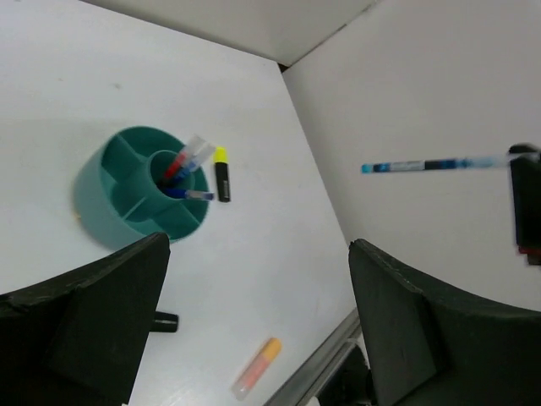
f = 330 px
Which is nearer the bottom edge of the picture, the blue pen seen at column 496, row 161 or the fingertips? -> the fingertips
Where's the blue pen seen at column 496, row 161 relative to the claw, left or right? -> right
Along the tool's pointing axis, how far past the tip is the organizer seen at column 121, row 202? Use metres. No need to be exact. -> 0.18 m
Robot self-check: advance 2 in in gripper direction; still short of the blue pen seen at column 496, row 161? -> yes
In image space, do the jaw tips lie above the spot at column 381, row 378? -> yes
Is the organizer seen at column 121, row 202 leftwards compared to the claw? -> yes
